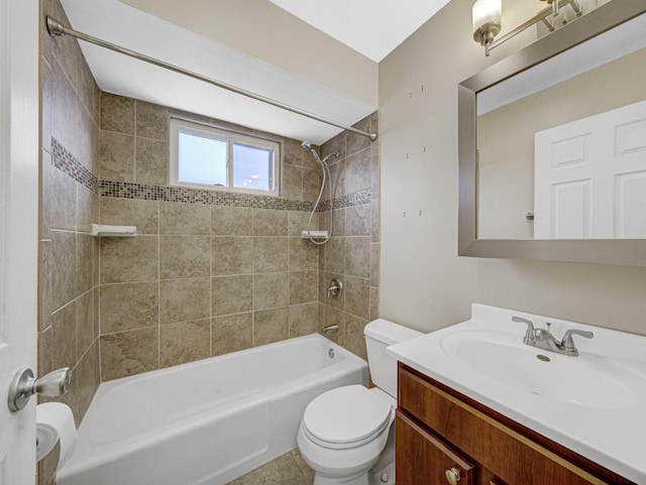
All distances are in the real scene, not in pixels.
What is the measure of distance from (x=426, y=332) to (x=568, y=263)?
2.33 feet

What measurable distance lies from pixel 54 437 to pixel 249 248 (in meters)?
1.53

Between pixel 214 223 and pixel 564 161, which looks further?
pixel 214 223

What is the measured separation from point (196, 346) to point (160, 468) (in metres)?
0.80

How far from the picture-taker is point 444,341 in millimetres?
986

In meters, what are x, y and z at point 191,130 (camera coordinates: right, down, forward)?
(-0.96, -0.82, 1.90)

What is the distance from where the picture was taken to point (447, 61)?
1.33 metres

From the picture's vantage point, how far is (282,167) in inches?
87.4

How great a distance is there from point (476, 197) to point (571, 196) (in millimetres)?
310

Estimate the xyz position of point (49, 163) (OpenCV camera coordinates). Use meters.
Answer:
(-0.98, -0.28, 0.94)

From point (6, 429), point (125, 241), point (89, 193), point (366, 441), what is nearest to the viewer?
point (6, 429)

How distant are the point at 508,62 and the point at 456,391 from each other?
1229 mm

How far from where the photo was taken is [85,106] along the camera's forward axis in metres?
1.31

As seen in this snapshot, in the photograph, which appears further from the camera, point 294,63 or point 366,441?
point 294,63

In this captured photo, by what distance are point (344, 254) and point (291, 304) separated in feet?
2.15

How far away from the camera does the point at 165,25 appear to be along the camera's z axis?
3.64ft

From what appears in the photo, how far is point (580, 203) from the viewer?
881 mm

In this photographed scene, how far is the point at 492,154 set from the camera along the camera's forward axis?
1.11 m

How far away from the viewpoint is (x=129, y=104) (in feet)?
5.40

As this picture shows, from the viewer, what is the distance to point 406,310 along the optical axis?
1553 millimetres

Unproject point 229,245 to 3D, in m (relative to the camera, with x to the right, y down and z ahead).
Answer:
(-0.71, 0.02, 1.98)

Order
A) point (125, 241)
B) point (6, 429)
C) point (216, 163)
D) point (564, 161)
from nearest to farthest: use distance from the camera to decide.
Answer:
point (6, 429) < point (564, 161) < point (125, 241) < point (216, 163)
